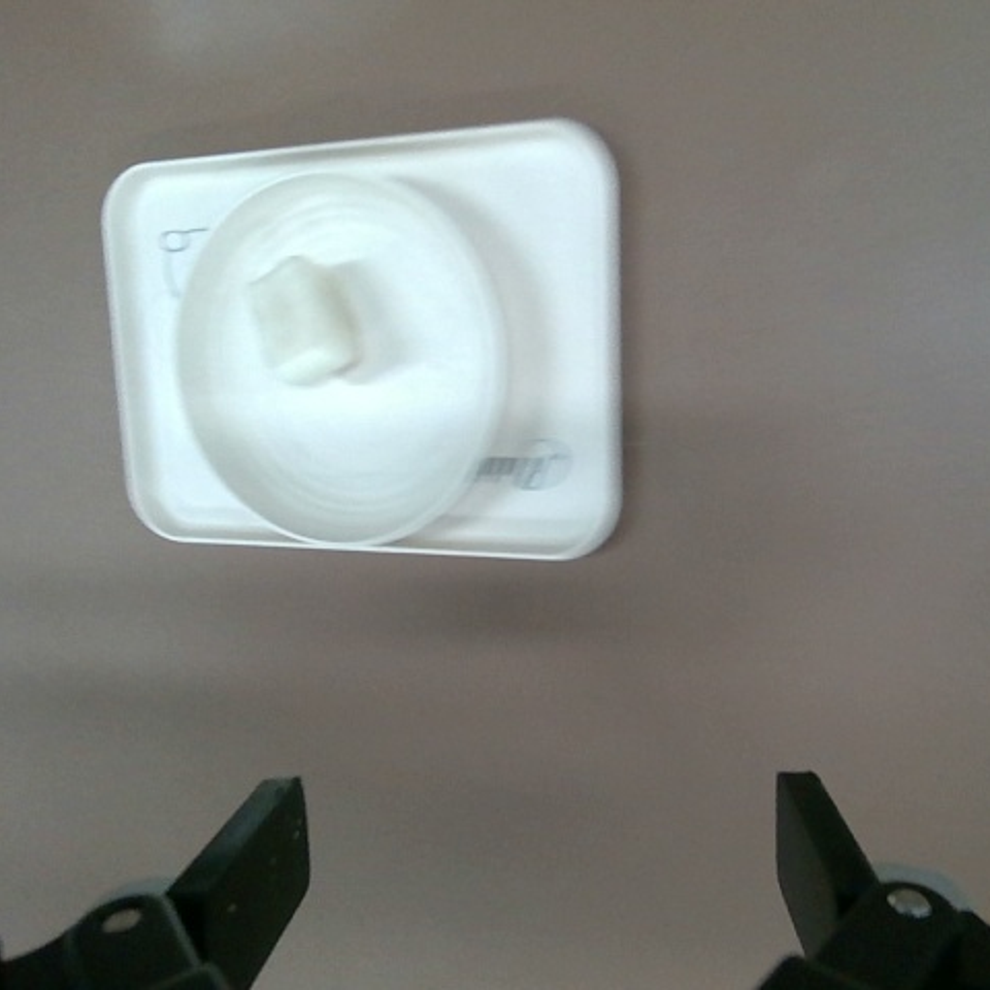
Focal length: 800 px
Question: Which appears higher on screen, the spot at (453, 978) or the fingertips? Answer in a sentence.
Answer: In the photo, the fingertips appear higher than the spot at (453, 978).

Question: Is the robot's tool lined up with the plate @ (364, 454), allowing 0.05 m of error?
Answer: No

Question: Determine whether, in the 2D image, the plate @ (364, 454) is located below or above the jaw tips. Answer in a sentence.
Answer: The plate @ (364, 454) appears above the jaw tips in the 2D image.

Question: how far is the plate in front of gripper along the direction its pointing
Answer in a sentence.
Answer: The forward offset of the plate from the gripper's fingertips along the gripper's pointing direction is 0.293 m.

